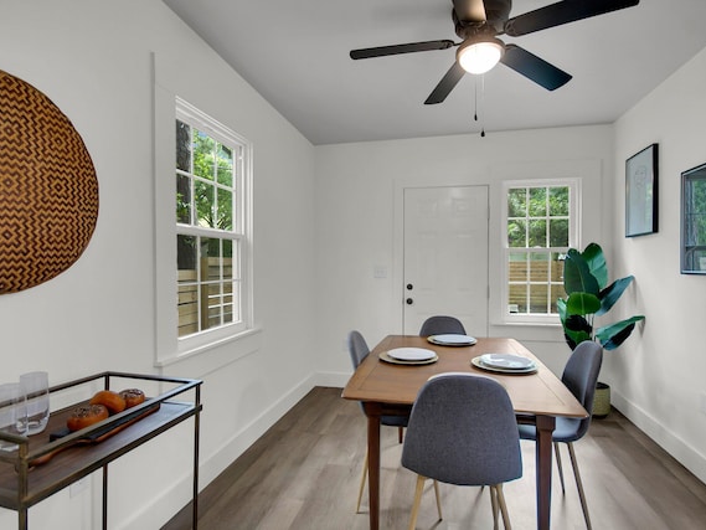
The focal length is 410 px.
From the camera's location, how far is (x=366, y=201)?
4307mm

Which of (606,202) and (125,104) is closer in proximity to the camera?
(125,104)

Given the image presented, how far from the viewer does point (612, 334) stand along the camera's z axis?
3.22 meters

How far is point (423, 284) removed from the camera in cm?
417

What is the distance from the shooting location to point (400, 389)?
68.5 inches

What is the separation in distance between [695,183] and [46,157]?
11.0ft

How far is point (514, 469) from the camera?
1487 mm

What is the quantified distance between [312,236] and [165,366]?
2.50m

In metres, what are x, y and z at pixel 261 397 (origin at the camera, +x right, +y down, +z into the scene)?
(-0.70, 1.01, 3.12)

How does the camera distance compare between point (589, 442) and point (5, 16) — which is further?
point (589, 442)

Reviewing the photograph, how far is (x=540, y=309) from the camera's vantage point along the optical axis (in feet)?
13.0

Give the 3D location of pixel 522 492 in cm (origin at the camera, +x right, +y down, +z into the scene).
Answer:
(97, 129, 231)

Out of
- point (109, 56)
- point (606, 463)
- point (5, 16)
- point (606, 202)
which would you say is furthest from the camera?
point (606, 202)

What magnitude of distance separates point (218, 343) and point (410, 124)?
256cm

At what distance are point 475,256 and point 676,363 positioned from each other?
1.79 meters

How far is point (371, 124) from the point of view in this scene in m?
3.76

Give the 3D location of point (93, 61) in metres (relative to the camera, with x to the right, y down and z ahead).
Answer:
(-1.03, -0.81, 1.64)

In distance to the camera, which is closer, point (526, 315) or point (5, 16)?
point (5, 16)

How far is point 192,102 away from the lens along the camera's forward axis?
227cm

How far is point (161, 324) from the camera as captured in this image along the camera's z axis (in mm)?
2002

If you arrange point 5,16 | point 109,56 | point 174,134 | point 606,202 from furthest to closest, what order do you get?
point 606,202, point 174,134, point 109,56, point 5,16

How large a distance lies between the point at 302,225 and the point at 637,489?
126 inches

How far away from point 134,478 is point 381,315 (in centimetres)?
278
